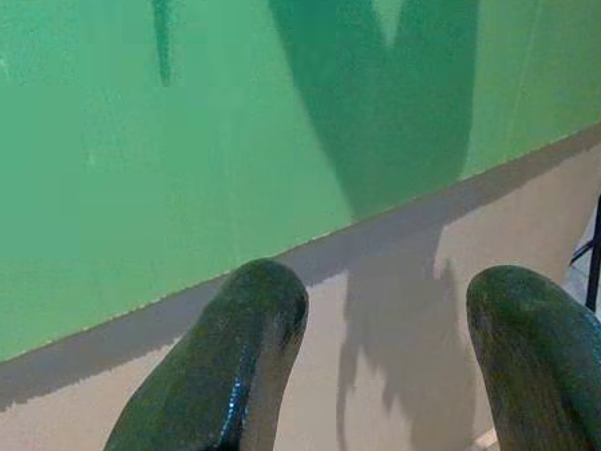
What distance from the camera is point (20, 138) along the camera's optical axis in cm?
19.6

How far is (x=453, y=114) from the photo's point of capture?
0.300 m

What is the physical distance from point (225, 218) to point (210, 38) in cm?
8.3

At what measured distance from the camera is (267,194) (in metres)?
0.264

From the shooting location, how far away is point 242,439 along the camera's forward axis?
0.063 m

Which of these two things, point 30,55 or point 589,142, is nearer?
point 30,55

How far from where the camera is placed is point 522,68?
308 mm

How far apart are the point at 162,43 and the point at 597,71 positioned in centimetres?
29.8

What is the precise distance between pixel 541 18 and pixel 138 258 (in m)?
0.247

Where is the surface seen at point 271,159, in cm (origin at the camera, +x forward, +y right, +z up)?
(25.4, -1.3, 3.0)

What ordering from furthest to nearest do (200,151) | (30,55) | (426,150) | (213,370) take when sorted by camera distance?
(426,150) → (200,151) → (30,55) → (213,370)

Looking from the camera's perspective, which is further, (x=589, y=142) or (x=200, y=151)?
(x=589, y=142)

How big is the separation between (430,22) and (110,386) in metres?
0.245

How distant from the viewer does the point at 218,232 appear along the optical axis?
25.9 centimetres

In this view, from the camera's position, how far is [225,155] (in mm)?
240

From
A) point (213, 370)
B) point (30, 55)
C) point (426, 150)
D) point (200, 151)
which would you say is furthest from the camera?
point (426, 150)

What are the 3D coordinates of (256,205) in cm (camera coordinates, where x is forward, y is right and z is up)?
(26.3, -2.1, 0.9)

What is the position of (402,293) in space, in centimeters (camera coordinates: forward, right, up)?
(40.9, 7.7, -5.2)

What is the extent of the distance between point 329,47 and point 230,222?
0.300 feet

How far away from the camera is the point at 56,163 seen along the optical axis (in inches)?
8.14

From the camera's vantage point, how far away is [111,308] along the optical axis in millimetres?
250

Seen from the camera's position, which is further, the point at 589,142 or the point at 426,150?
the point at 589,142

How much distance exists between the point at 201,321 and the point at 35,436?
0.259 meters
